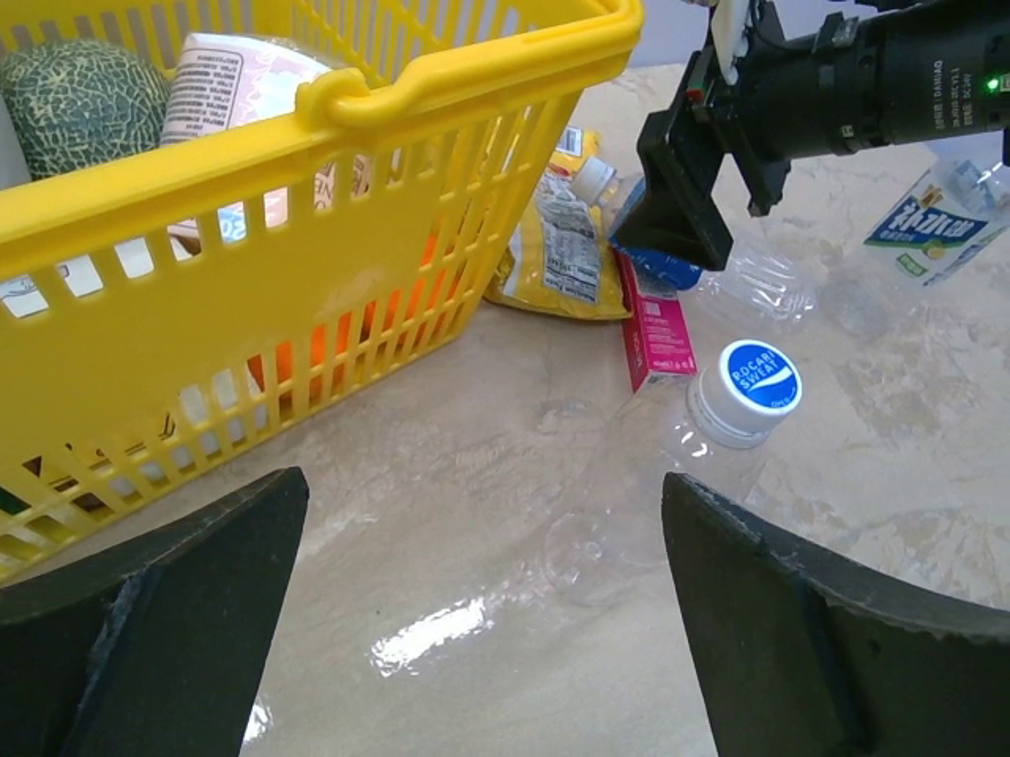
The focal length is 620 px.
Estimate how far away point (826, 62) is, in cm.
27.3
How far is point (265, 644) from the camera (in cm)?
12.3
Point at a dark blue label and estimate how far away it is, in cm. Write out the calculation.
Position in the image: (763, 374)
Edges: (736, 348), (791, 403)
Size in pixels = √((791 - 736)² + (403 - 348)²) = 78 px
Real size ≈ 2.4 cm
Depth = focal length × real size / size in pixels = 620 × 2.4 / 78 = 19.1 cm
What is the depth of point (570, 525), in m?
0.384
